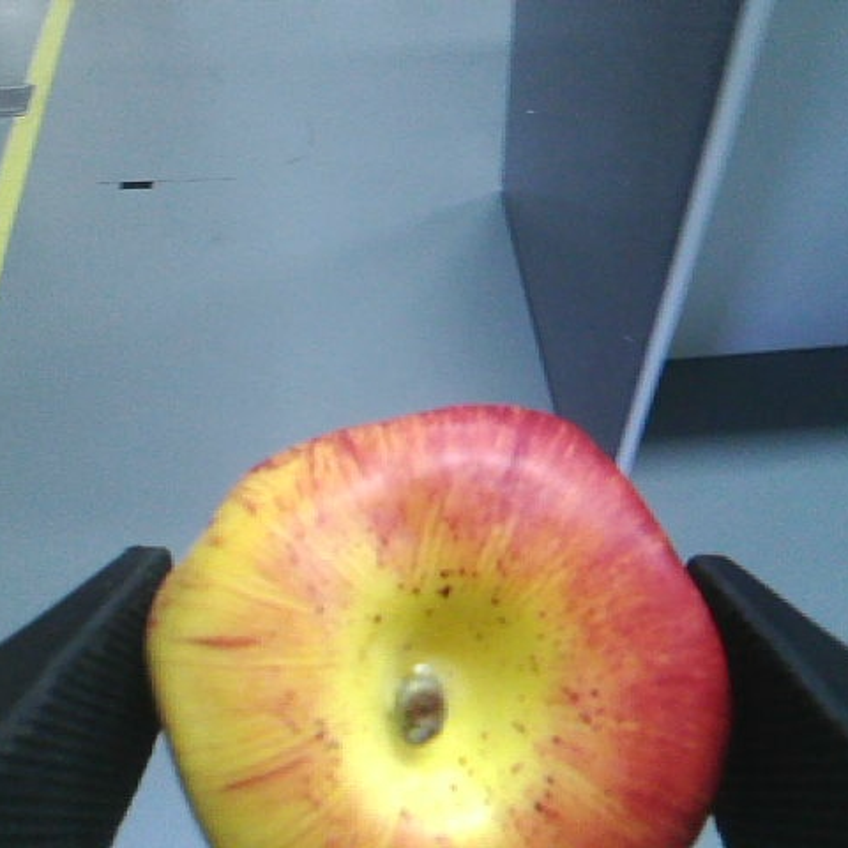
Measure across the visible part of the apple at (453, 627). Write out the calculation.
True size ≈ 6.7 cm
Opposite edges: (149, 627), (714, 627)
Size in the image = 714 − 149 = 565 px
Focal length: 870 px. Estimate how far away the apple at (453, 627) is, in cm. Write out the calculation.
Distance = focal length × true size / size in the image = 870 × 6.7 / 565 = 10.3 cm
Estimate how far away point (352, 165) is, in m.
1.77
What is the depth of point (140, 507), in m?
1.27
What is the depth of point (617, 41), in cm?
93.6
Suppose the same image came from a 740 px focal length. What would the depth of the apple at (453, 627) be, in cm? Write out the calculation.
Distance = focal length × true size / size in the image = 740 × 6.7 / 565 = 8.8 cm
